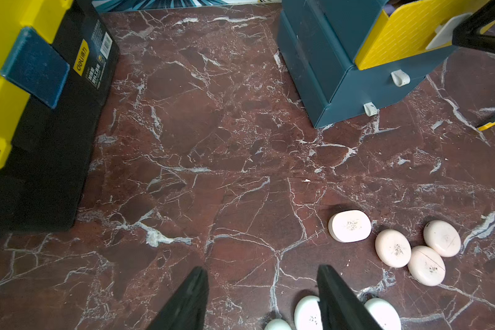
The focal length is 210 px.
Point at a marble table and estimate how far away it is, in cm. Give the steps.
Position in the image: (223, 131)
Edges: (265, 5), (265, 321)
Size in the image = 321 - 5 = 316 px
Actual size ≈ 57.6 cm
Distance = focal length * actual size / size in the image = 210 * 57.6 / 316 = 38.3 cm
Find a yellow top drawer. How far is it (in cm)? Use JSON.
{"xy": [392, 38], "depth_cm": 21.2}
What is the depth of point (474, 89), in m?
0.441
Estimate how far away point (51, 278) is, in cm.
28.5
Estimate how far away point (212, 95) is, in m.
0.398
